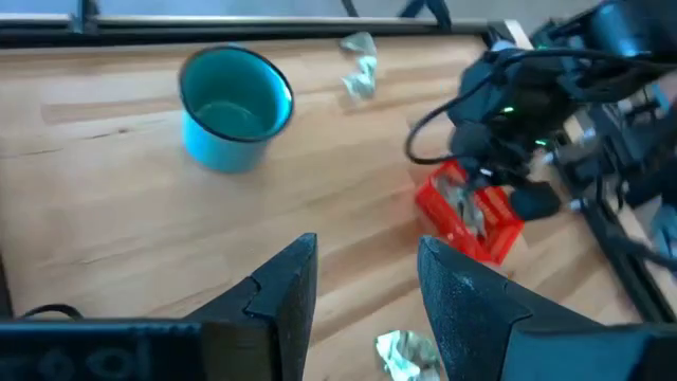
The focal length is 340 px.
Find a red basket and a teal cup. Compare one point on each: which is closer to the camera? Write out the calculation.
Red basket: pixel (488, 249), depth ≈ 50.4 cm
Teal cup: pixel (234, 86), depth ≈ 39.7 cm
Depths: 39.7 < 50.4
Closer to the camera: teal cup
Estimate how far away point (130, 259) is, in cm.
33.5
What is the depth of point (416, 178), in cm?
52.8
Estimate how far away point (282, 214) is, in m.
0.42
